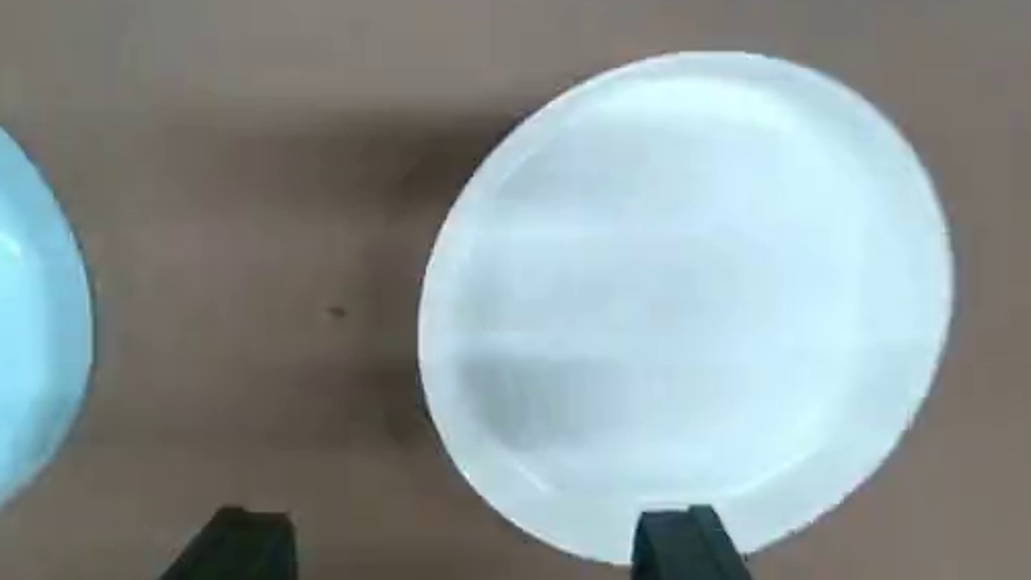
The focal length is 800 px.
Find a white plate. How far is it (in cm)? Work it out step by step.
Position in the image: (690, 280)
Endpoints: (421, 331), (951, 278)
Size in the image = sqrt((951 - 421)^2 + (331 - 278)^2) = 533 px
True size: about 18.8 cm
Distance from the camera = focal length * true size / size in the image = 800 * 18.8 / 533 = 28.2 cm
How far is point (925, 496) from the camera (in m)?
0.33
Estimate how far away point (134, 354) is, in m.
0.27
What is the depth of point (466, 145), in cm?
26.2
